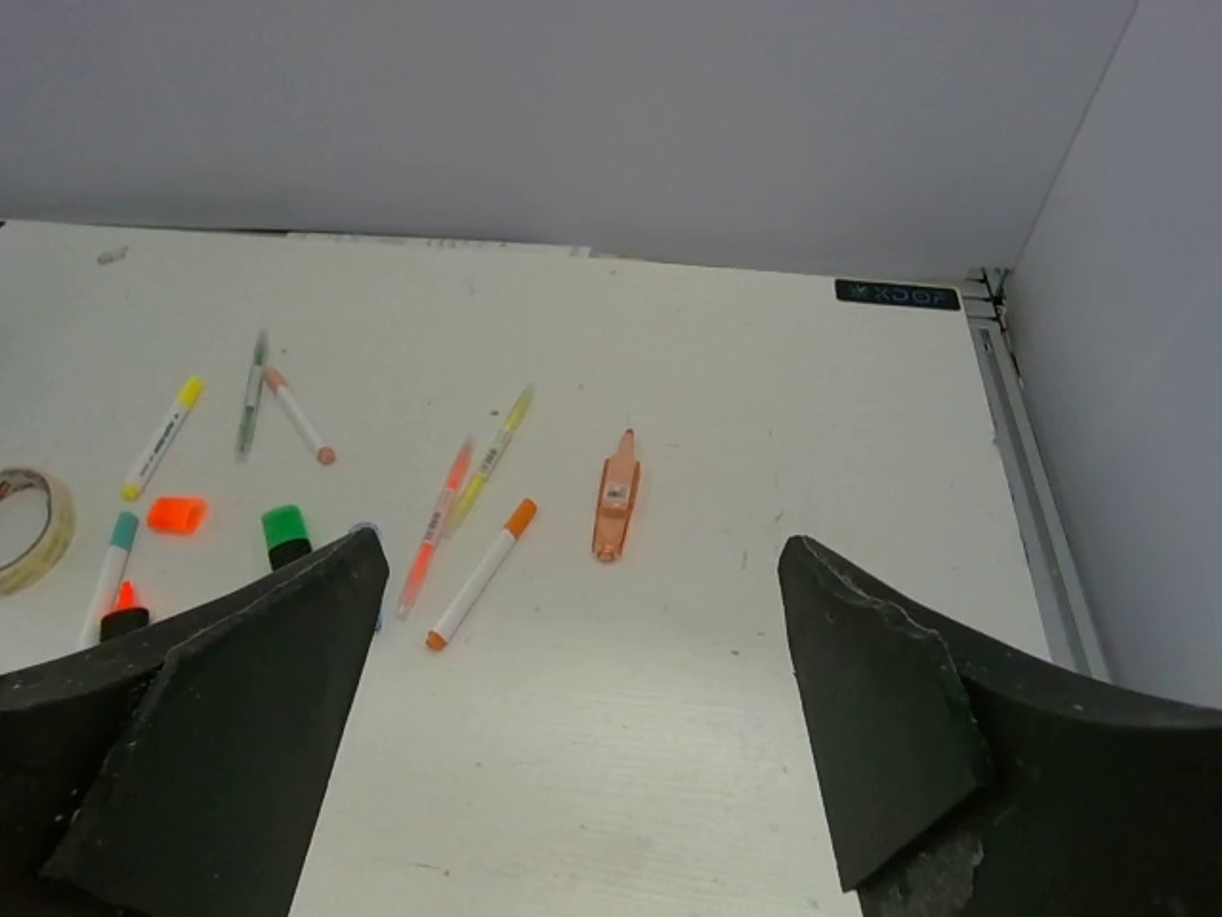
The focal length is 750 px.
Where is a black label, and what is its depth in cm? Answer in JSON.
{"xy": [850, 291], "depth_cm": 68.4}
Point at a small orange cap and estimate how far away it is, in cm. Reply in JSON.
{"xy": [176, 514], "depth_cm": 52.3}
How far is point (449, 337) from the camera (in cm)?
65.3
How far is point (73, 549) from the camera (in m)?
0.517
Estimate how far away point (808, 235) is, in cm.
71.8
